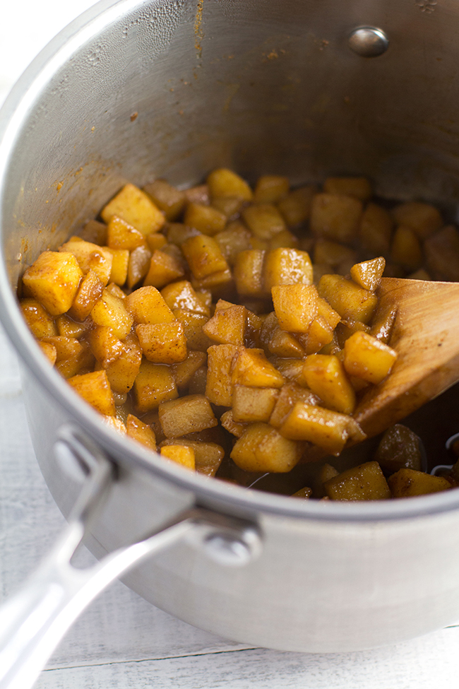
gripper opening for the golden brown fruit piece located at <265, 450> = 16 millimetres
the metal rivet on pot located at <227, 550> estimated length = 13 millimetres
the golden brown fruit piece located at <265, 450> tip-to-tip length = 24 millimetres
